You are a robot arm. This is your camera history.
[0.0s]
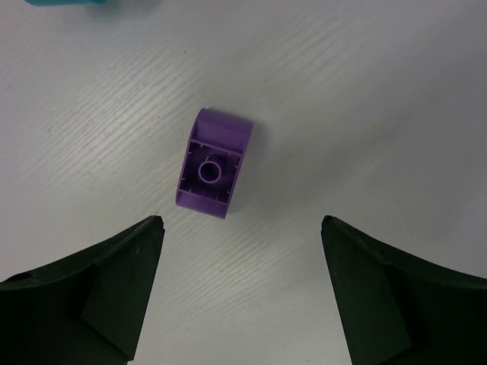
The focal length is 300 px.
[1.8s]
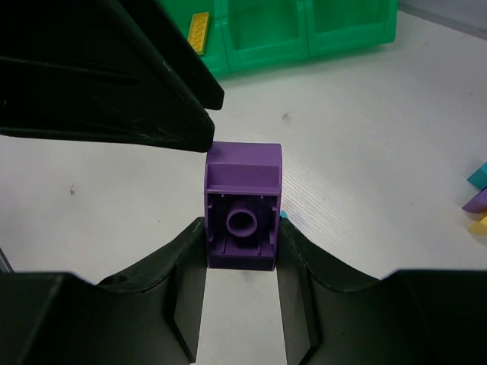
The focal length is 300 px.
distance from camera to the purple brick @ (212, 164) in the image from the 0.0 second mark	6.8 in
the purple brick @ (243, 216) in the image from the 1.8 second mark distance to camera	5.2 in
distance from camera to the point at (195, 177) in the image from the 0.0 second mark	6.8 in
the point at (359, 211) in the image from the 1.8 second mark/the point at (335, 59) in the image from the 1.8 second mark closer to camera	the point at (359, 211) in the image from the 1.8 second mark
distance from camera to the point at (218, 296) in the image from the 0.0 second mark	8.5 in
